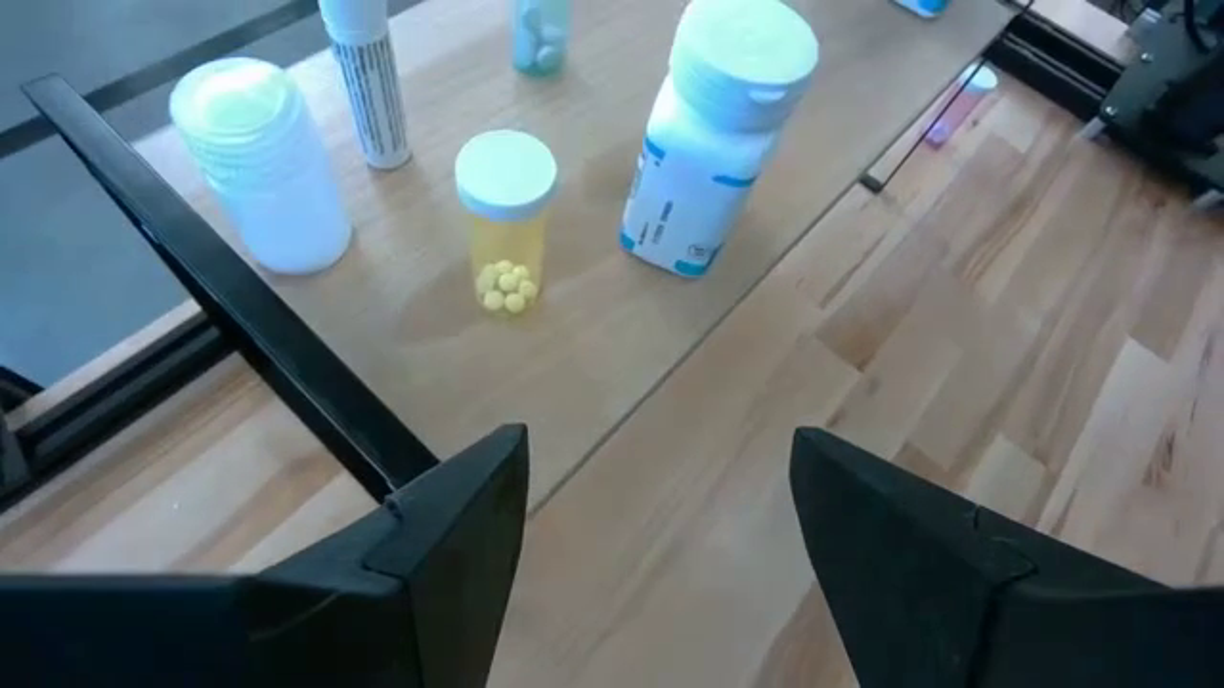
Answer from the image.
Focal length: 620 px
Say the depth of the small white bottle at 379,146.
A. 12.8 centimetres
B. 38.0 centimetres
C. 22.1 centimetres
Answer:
C
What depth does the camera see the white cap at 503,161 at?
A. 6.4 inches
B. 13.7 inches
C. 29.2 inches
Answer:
A
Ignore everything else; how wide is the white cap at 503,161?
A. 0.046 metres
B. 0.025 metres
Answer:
B
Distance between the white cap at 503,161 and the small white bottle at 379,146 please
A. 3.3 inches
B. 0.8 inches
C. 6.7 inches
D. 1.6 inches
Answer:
A
